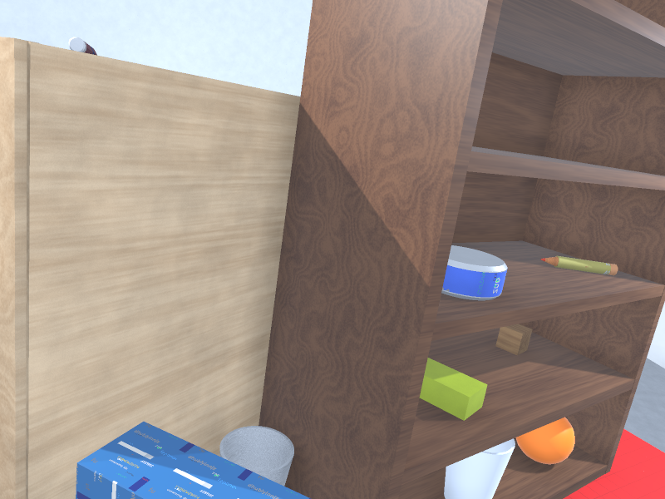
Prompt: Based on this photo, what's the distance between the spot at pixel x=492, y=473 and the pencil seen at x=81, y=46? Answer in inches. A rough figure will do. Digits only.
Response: 23

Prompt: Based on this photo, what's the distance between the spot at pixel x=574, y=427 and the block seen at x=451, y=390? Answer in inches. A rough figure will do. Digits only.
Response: 14

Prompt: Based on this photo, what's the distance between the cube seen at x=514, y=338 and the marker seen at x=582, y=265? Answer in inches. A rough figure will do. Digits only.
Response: 6

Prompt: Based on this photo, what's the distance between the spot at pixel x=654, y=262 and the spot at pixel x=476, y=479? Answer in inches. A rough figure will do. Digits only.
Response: 15

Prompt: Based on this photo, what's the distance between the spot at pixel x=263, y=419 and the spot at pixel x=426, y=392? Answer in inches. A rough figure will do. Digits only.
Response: 8

